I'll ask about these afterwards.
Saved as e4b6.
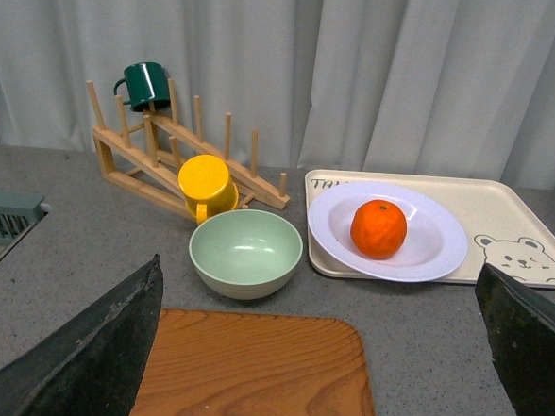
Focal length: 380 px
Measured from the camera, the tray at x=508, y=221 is 63cm away.
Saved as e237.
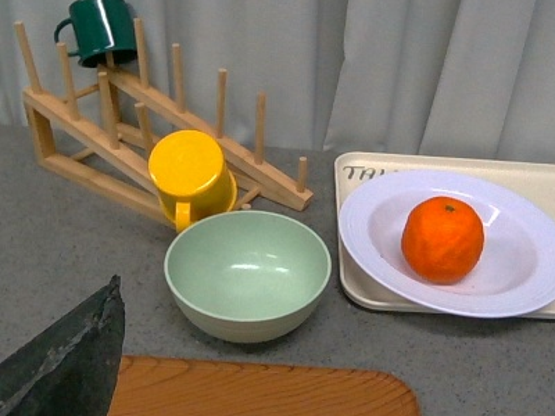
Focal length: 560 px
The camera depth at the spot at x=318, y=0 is 63cm.
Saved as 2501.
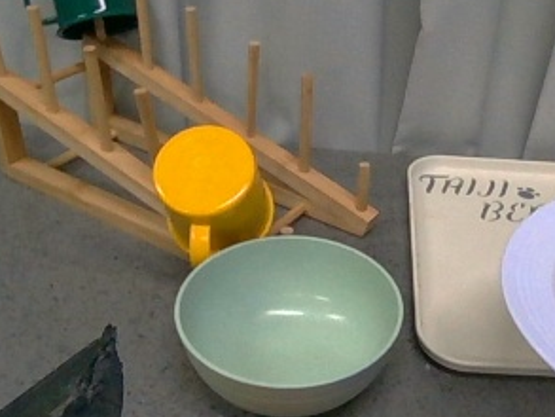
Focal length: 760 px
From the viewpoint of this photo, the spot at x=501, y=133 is 71cm away.
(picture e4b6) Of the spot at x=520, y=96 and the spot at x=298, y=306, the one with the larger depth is the spot at x=520, y=96.
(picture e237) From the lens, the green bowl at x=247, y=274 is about 51cm away.
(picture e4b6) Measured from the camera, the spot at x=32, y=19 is 62cm away.
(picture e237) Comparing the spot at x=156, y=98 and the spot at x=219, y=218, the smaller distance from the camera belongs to the spot at x=219, y=218.
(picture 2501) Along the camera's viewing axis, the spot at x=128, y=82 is 73cm out.
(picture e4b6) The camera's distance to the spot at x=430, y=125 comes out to 68cm.
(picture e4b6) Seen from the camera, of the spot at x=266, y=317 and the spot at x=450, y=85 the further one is the spot at x=450, y=85.
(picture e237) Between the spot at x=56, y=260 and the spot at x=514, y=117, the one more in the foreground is the spot at x=56, y=260.
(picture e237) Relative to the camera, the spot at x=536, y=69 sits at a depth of 66cm.
